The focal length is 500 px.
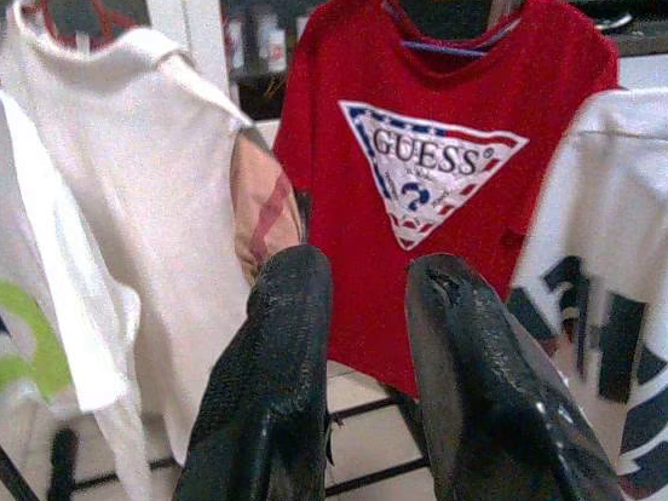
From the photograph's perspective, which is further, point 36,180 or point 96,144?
point 96,144

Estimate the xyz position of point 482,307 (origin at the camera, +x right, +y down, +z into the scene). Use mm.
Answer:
(22, 8, 73)

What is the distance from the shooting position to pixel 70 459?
0.97 m

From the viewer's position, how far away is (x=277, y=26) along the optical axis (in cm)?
102.4

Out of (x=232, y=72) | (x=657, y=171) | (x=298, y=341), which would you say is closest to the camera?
(x=298, y=341)

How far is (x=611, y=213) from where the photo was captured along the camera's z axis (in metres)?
0.36

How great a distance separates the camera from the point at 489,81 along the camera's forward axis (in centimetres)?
54.5

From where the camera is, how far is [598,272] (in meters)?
0.38

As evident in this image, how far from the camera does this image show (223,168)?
419 millimetres

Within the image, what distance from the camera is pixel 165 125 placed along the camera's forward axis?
0.42m

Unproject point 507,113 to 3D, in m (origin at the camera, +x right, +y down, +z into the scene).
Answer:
(0.197, -0.156, 0.554)

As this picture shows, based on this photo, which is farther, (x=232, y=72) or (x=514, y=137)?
(x=232, y=72)

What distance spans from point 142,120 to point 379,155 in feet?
1.06

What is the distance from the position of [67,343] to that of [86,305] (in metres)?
0.03

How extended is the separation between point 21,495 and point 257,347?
3.027 feet

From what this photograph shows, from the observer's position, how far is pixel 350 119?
2.125 feet

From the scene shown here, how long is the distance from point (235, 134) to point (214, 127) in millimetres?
20

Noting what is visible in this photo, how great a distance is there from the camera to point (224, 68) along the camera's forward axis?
3.248 feet

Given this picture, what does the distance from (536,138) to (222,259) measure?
37.1 centimetres

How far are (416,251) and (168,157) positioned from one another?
0.39 meters

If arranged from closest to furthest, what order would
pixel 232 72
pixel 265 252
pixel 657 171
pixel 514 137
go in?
pixel 657 171 → pixel 265 252 → pixel 514 137 → pixel 232 72

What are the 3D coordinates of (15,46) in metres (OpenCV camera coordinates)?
(-0.292, -0.187, 0.443)
